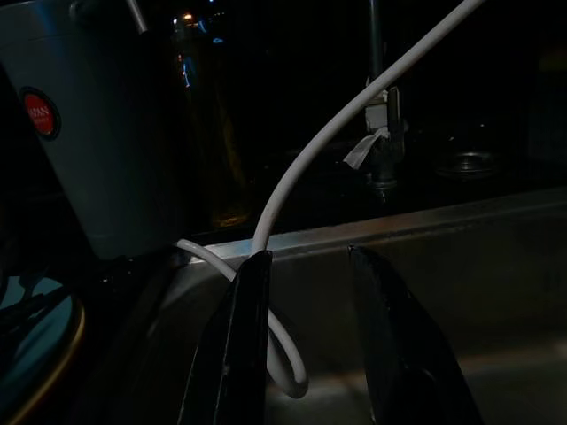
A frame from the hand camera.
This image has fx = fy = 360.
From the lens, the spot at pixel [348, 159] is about 41.0 centimetres away.
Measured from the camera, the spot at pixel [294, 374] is 26.9 centimetres away.
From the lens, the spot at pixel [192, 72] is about 36.9 centimetres away.
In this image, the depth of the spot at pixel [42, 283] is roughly 30.1 centimetres.
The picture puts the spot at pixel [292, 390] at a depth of 25.0 centimetres.
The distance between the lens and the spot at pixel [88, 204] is 36.7 centimetres.
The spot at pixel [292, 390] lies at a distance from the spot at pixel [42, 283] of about 22.4 centimetres.
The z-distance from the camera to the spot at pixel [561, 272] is 40.7 centimetres.
